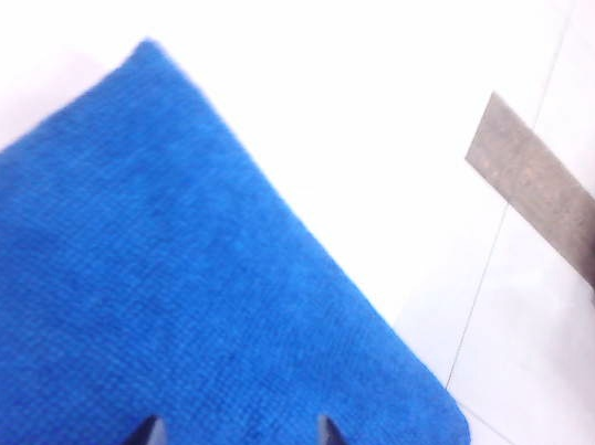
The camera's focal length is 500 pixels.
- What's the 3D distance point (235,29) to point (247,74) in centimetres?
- It comes to 2 cm.
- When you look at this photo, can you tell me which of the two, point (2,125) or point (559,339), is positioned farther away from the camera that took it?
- That's point (559,339).
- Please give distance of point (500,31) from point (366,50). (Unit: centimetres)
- Roughly 11 cm.
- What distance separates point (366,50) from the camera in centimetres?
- About 24 cm from the camera.
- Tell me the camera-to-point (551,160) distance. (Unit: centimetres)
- Maybe 179 cm.
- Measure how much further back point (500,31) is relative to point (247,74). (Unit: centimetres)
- That's about 10 cm.
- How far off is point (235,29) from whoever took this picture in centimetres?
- Somewhere near 20 cm.
